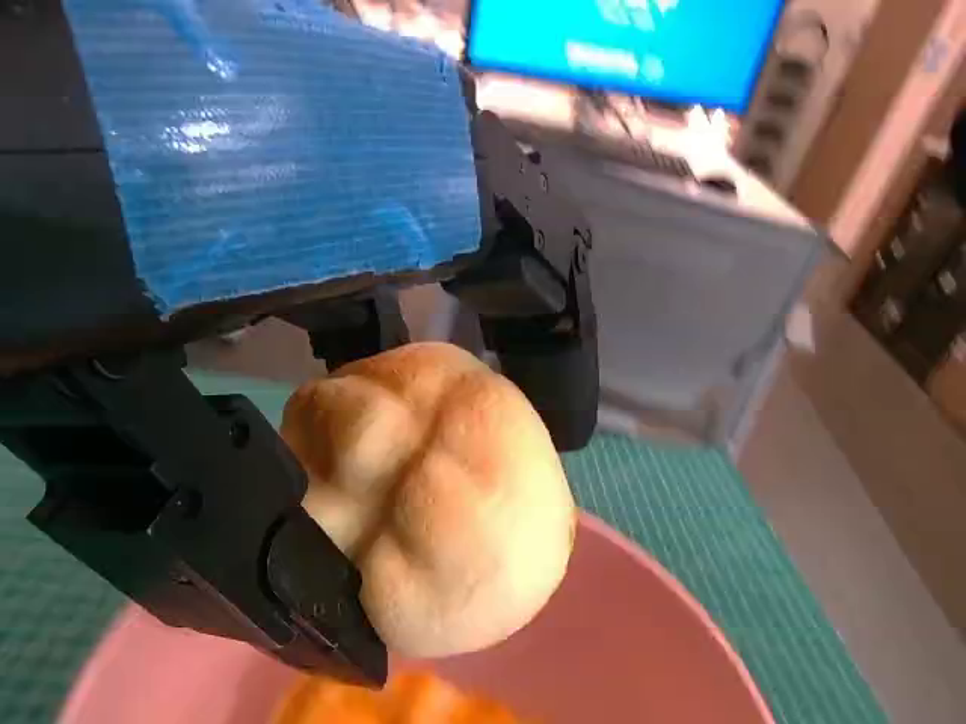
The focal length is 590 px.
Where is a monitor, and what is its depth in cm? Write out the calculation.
Location: (672, 52)
Endpoints: (467, 56), (766, 56)
Size in the image = 766 − 467 = 299 px
Physical size ≈ 53.0 cm
Distance from the camera = focal length × physical size / size in the image = 590 × 53.0 / 299 = 104.6 cm
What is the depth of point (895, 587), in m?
1.422
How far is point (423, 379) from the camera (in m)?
0.118
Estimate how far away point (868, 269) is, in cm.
279.1
